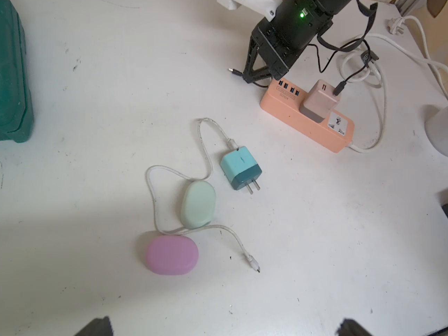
Hey, can you tell me if the pink adapter is narrower than 0.9in?
[A] Yes
[B] No
Answer: [B] No
To place the teal charger at the pink adapter, which direction across the image would it travel, left or right?
[A] left
[B] right
Answer: [B] right
Would the gripper, opening to 1in, be too small for the teal charger?
[A] Yes
[B] No
Answer: [A] Yes
To get the pink adapter onto the teal charger, is the required image direction down or up?
[A] up
[B] down
Answer: [B] down
